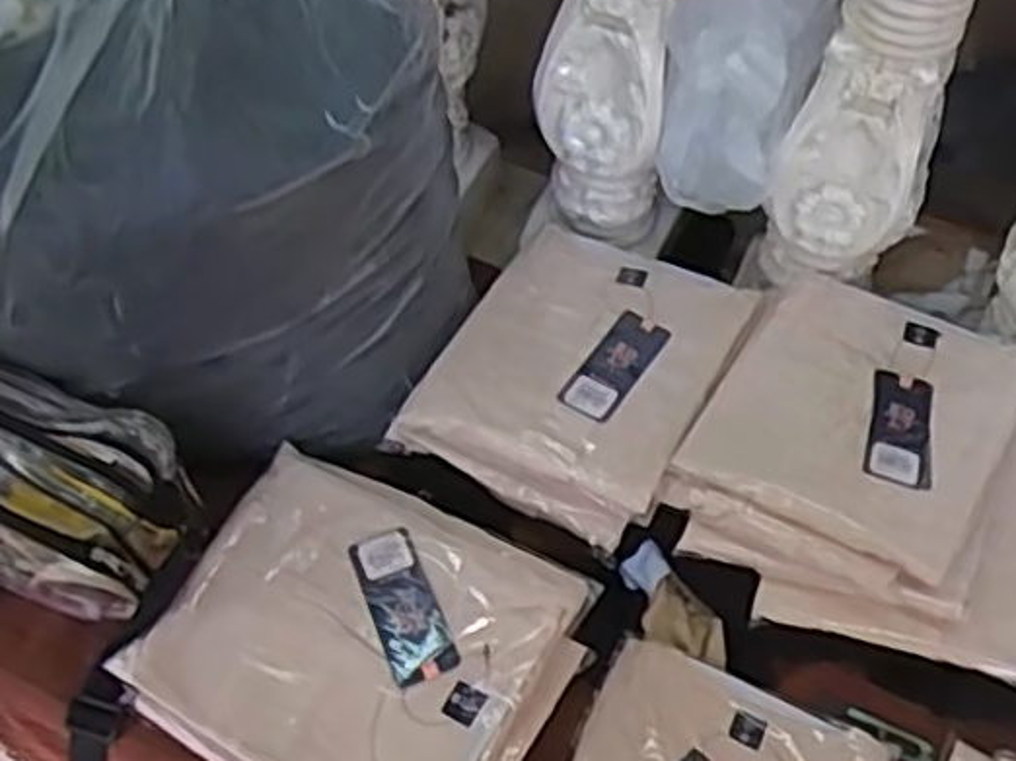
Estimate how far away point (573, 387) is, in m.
0.896
